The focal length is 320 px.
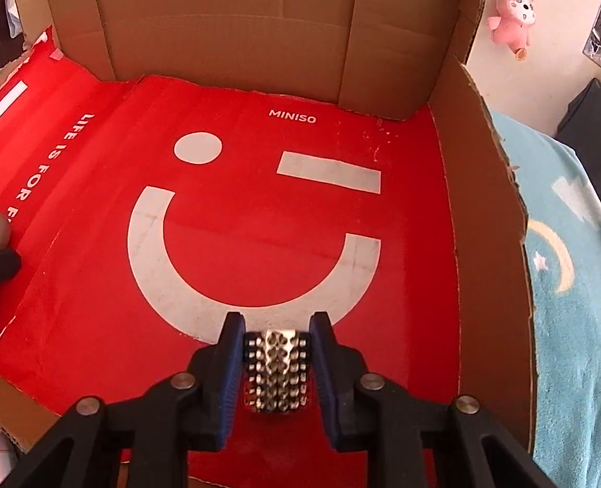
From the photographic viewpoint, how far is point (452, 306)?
124mm

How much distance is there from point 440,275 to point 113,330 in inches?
6.11

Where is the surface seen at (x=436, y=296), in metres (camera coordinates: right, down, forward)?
(0.062, 0.024, 0.135)

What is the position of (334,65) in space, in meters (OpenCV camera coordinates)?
(0.027, -0.131, 0.207)

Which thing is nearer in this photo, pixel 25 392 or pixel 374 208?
pixel 25 392

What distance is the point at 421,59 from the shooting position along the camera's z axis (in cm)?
18.7

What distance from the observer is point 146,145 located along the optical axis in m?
0.19

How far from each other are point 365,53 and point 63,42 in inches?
11.16

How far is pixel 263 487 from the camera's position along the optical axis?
0.10m

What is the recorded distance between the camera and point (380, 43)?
0.18 m

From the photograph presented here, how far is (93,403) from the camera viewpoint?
0.189 ft

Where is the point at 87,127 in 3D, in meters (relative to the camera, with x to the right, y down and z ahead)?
(-0.171, -0.096, 0.205)

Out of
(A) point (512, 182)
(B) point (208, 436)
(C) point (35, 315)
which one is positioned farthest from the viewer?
(C) point (35, 315)

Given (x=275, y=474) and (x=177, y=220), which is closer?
(x=275, y=474)

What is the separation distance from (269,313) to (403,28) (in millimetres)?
197

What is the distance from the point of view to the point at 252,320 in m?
0.14

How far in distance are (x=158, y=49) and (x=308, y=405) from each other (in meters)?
0.28

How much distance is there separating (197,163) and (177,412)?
16.1cm

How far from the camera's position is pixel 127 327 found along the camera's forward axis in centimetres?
12.9

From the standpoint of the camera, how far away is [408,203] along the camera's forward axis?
7.20 inches

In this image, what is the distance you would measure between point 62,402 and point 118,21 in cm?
28.2

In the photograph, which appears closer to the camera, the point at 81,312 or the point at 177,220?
the point at 81,312

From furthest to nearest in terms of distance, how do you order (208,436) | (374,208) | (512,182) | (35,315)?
(374,208)
(35,315)
(512,182)
(208,436)
